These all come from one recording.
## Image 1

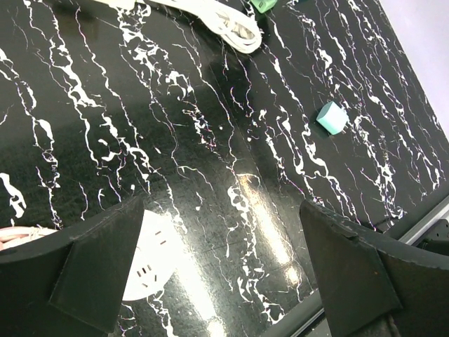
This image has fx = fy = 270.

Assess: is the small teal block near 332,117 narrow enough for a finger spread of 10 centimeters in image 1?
yes
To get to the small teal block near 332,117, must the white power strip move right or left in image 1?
right
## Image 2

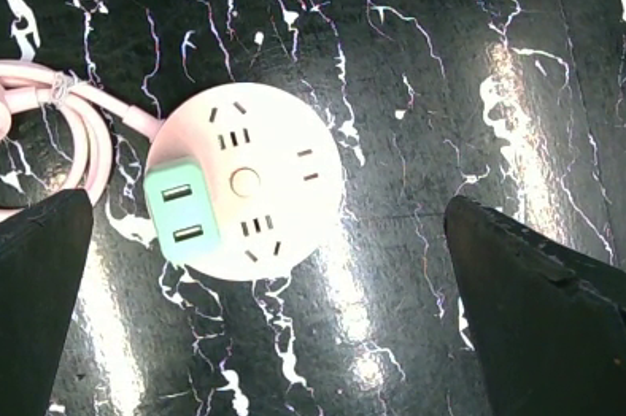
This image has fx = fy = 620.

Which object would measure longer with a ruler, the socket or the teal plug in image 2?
the socket
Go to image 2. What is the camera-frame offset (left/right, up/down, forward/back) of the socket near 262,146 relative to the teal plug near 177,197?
right by 3.5 centimeters, then up by 2.0 centimeters, then forward by 5.0 centimeters
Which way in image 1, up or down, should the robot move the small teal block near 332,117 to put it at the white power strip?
up
